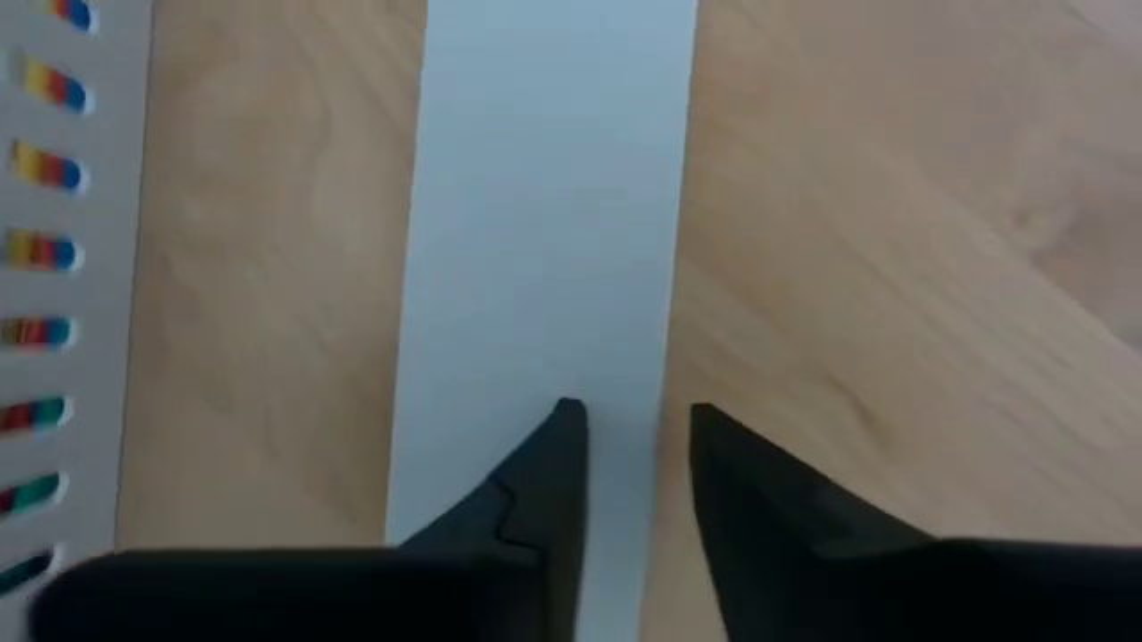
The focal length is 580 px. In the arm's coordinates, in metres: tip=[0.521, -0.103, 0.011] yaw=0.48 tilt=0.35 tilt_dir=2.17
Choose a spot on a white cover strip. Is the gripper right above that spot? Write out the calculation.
White cover strip: at (557, 74)
Spot straight below the gripper: (628, 416)
Gap right in the picture ≈ -0.015 m
Gap up in the picture ≈ 0.067 m
Picture right, in the arm's axes = (cos(yaw), sin(yaw)) = (cos(0.48), sin(0.48)) = (0.887, 0.462)
Picture up, in the arm's axes = (-sin(yaw), cos(yaw)) = (-0.462, 0.887)
Move = gap right × picture right + gap up × picture up = -0.015 × (0.887, 0.462) + 0.067 × (-0.462, 0.887) = (-0.044, 0.052) m
New position = tip + move = (0.521, -0.103) + (-0.044, 0.052) = (0.477, -0.051) m
Distance to move = √((-0.044)² + 0.052²) = 0.068 m
Lined up (within 0.02 m)? 0.068 ≥ 0.02, so no
